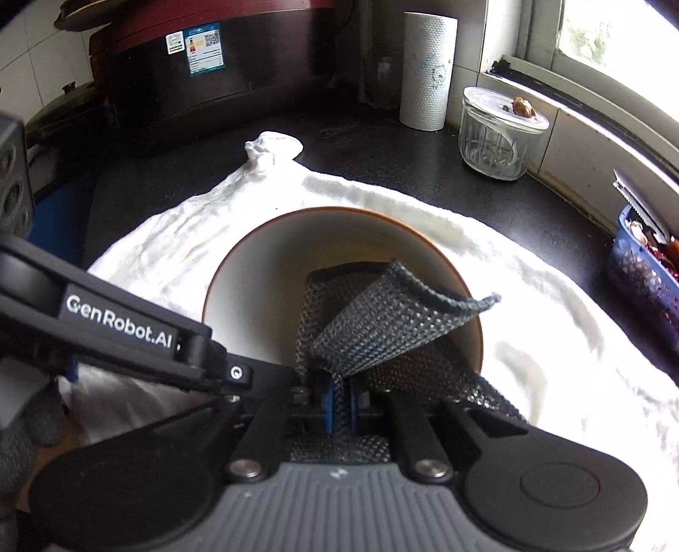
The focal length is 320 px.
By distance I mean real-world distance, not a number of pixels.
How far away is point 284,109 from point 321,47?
11.6cm

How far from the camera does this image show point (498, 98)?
279 millimetres

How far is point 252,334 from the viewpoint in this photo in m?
0.133

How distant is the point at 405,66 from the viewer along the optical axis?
13.24 inches

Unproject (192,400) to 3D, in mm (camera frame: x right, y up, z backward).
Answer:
(-84, -57, -160)

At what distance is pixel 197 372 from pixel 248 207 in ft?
0.641

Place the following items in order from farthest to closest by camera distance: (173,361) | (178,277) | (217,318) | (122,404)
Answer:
1. (178,277)
2. (122,404)
3. (217,318)
4. (173,361)

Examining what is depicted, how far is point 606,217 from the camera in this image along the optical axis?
0.258m

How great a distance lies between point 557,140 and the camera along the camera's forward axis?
0.905 ft

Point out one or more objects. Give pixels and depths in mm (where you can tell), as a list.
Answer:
- blue basket (641, 263)
- grey mesh cloth (382, 327)
- dark cooker (204, 72): 291 mm
- paper towel roll (429, 72): 323 mm
- lidded glass jar (497, 132)
- bowl (276, 289): 133 mm

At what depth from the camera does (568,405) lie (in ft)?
0.483

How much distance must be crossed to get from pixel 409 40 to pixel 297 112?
20.5 cm

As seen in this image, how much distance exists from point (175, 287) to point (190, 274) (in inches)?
0.59

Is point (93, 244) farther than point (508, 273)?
Yes

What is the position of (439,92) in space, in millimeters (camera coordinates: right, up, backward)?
(133, 277, -344)

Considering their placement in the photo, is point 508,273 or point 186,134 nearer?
point 508,273

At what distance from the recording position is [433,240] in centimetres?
23.8

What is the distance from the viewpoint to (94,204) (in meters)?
0.306
